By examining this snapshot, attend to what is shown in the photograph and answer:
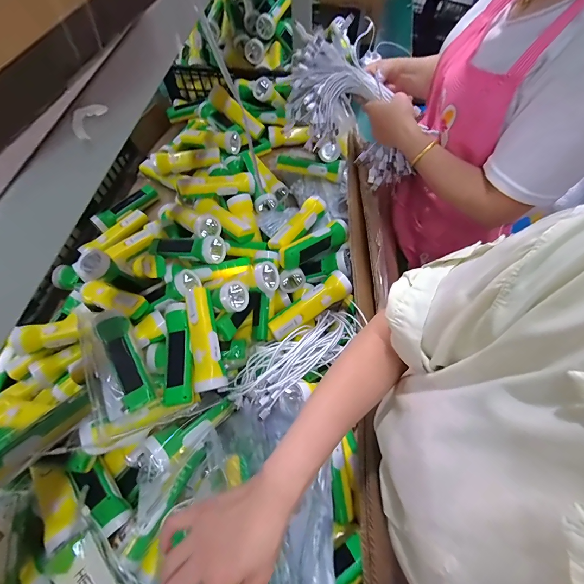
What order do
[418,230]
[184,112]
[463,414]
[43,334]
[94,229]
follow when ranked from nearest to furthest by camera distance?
[463,414]
[43,334]
[418,230]
[94,229]
[184,112]

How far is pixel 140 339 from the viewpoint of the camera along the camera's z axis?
520 millimetres

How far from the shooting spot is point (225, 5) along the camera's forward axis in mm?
858

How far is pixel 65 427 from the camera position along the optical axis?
0.46m

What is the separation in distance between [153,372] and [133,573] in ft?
0.84

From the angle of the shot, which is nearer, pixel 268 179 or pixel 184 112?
pixel 268 179

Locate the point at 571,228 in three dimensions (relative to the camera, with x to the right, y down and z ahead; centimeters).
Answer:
(15.7, -3.5, 17.1)

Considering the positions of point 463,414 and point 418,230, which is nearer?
point 463,414

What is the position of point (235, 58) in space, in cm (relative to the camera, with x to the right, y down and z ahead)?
(-15.9, -65.3, 85.5)

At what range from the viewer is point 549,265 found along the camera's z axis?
0.18m

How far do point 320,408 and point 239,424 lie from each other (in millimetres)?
201

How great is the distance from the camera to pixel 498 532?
190mm

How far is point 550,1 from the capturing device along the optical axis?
38.6 centimetres

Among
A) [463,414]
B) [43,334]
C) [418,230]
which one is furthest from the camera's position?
[418,230]

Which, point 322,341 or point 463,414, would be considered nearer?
point 463,414

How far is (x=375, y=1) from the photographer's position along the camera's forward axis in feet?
3.07

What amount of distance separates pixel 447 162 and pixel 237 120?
552 millimetres

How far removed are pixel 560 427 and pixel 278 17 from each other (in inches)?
43.97

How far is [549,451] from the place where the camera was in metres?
0.17

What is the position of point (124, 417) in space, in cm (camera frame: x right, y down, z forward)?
(-24.6, 18.3, 44.6)

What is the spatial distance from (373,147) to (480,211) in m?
0.27

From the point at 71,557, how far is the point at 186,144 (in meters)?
0.84

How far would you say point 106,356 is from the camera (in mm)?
486
